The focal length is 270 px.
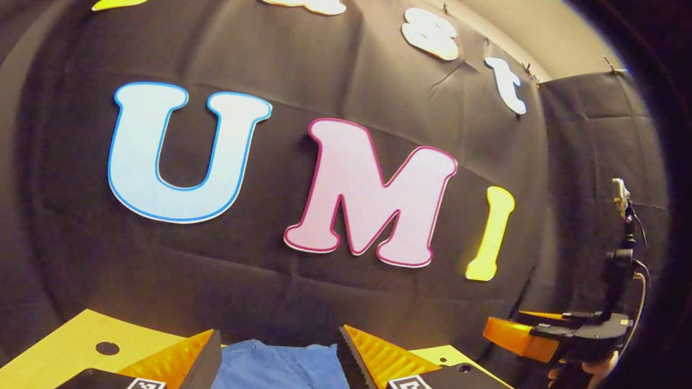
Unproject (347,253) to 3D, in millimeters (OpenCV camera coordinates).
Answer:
(6, 142, 560)

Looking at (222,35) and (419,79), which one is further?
(419,79)

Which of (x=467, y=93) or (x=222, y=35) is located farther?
(x=467, y=93)

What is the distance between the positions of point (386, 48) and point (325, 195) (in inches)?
17.65

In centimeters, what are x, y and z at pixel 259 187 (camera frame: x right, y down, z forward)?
(-16.4, -1.6, 48.5)

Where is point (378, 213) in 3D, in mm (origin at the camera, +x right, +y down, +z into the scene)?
(71, 45, 567)

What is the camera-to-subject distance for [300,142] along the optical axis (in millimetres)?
507

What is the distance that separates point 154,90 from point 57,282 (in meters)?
0.604

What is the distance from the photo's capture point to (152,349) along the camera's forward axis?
1.185 ft

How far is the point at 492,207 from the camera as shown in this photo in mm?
682

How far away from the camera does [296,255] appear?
0.522 m

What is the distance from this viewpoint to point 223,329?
0.486 m

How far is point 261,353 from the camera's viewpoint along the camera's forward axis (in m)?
0.474

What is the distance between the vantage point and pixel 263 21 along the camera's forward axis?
0.462 meters

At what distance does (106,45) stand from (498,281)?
1.343m

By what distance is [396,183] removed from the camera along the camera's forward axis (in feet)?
1.892

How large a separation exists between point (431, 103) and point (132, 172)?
695mm

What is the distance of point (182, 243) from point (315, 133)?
0.367 meters

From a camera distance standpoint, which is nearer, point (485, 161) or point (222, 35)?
point (222, 35)

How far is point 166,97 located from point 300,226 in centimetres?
40.9

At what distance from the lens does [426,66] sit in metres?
0.610
